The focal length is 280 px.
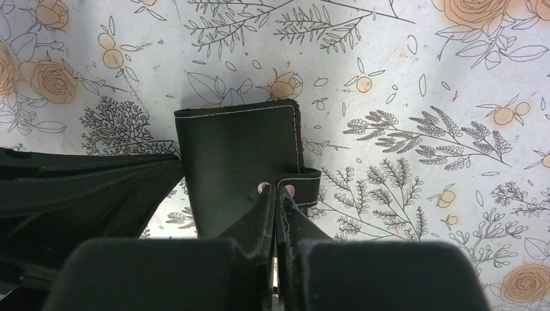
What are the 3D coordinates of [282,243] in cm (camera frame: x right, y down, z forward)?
(0.1, 2.3, 7.6)

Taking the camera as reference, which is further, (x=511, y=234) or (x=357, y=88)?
(x=511, y=234)

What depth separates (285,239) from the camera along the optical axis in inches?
3.12

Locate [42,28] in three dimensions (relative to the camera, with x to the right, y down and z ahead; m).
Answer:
(-0.138, -0.076, 0.162)

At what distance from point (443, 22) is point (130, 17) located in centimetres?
17.7

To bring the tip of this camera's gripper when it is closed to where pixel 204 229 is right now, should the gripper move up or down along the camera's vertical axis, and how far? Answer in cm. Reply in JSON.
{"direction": "down", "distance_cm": 2.9}

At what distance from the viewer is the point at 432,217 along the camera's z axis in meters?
0.20

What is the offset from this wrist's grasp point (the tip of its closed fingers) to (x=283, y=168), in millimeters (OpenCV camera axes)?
(4, -12, 21)

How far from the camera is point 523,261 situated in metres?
0.21

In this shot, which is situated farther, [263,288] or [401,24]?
[401,24]

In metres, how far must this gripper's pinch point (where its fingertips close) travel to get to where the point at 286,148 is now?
0.03

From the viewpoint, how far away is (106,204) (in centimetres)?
13.8

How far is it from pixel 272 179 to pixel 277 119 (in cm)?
3.7

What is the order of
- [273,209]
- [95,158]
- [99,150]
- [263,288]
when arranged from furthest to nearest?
[99,150], [95,158], [273,209], [263,288]

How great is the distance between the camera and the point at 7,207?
0.10 m

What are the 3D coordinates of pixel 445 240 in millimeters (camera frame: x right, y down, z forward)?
(124, 60, 204)

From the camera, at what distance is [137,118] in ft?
0.59

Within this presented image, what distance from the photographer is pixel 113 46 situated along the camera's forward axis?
0.17m

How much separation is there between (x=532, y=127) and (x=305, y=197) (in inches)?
5.84

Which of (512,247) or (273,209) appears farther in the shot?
(512,247)

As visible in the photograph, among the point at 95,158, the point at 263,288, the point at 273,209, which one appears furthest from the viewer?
the point at 95,158

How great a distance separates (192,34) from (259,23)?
0.04m

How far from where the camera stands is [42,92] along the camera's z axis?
176mm

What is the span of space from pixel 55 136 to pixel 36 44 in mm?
57

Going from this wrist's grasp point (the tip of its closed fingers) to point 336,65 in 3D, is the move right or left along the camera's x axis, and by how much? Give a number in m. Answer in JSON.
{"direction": "right", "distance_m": 0.035}

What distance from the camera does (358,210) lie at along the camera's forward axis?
0.20 m

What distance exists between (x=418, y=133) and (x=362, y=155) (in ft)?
0.12
